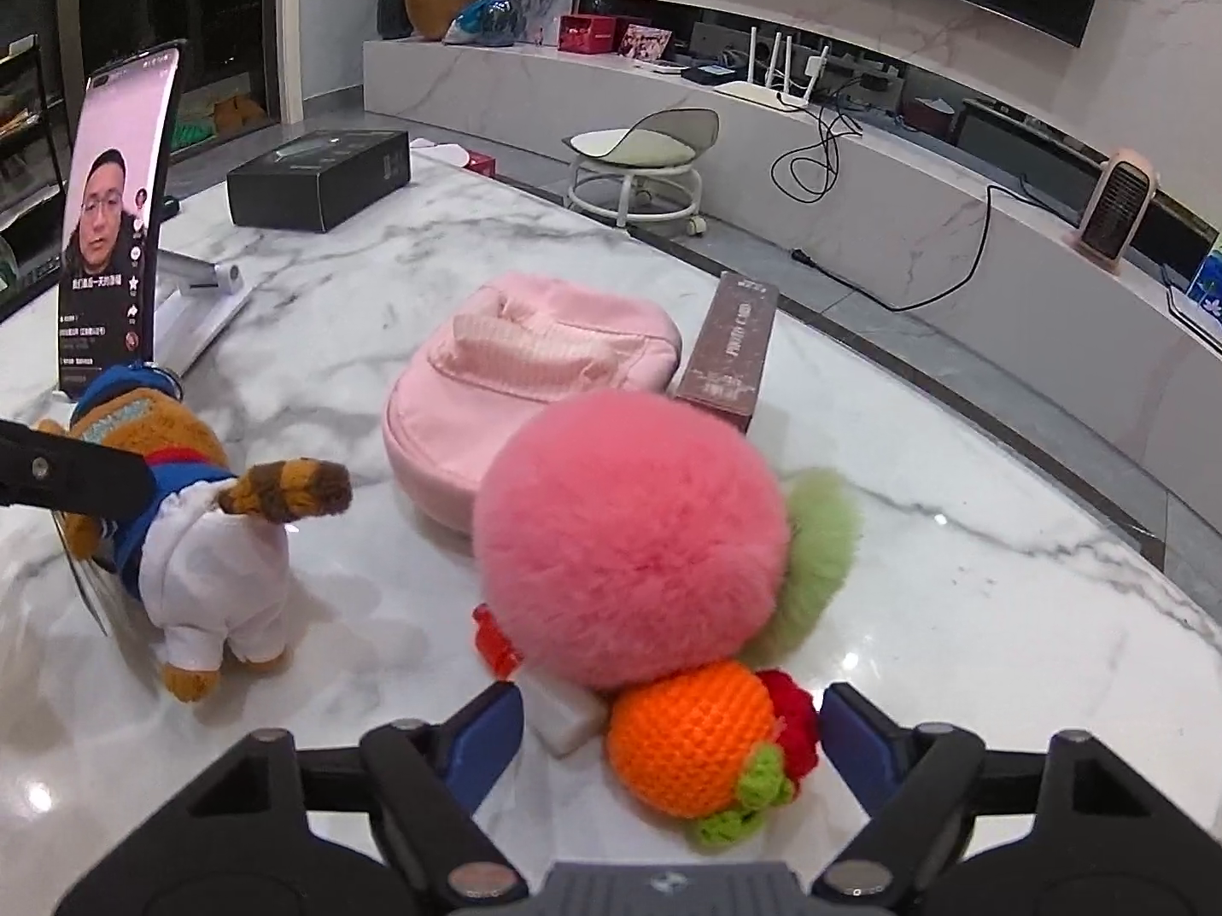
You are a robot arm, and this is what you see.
<question>Which is farther away in this picture, the box at (320, 178) or the fluffy pink plush peach?
A) the box
B) the fluffy pink plush peach</question>
<answer>A</answer>
<question>Quick one: is the fluffy pink plush peach under 0.05 metres wide?
A) Yes
B) No</question>
<answer>B</answer>
<question>Can you measure the box at (320, 178) to the fluffy pink plush peach at (628, 521)?
A) 0.519 metres
B) 0.359 metres</question>
<answer>B</answer>
